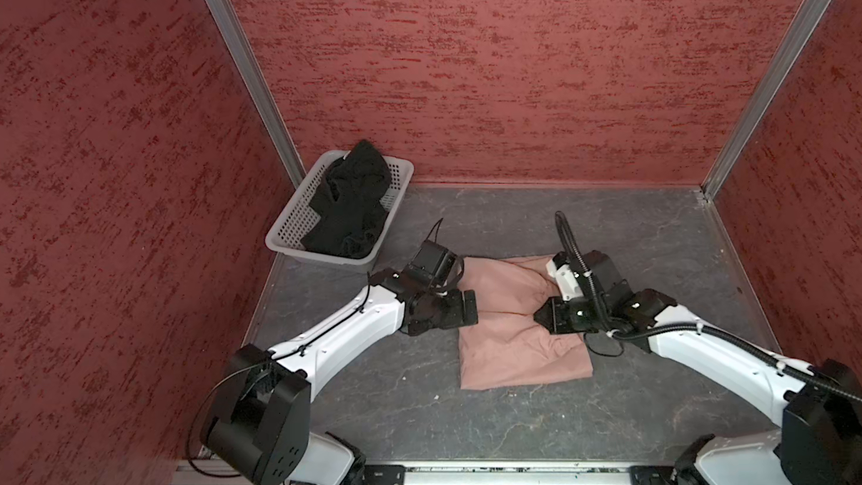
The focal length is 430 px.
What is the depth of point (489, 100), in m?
1.041
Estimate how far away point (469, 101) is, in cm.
104.8
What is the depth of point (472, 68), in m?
0.979
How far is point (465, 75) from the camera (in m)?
0.993
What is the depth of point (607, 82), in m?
1.006
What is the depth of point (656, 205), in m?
1.215
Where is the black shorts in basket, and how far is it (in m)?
(359, 178), 1.130 m
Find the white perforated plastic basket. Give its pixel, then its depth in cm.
(399, 170), 116.7 cm
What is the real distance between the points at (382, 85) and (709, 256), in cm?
92.2
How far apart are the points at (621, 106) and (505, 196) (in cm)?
38.8
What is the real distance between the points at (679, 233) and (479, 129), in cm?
59.9
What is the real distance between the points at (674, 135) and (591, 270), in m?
0.668
